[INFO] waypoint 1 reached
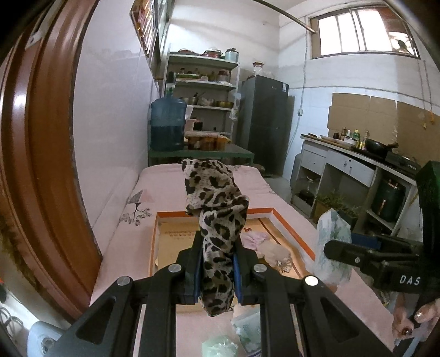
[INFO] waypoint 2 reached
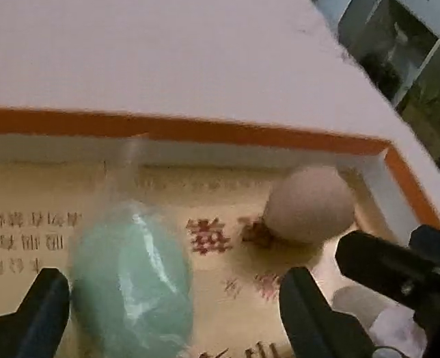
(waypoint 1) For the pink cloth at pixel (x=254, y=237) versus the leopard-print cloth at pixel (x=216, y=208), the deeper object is the pink cloth.
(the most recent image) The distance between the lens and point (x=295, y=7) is 1.5 feet.
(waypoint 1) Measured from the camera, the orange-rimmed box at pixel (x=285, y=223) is 1.2 feet away.
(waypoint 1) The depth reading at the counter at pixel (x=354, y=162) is 3.1 feet.
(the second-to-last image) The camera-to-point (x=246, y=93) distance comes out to 7.0 feet.
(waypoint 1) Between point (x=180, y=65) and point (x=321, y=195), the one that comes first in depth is point (x=321, y=195).
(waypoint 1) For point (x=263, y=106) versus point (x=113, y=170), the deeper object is point (x=263, y=106).
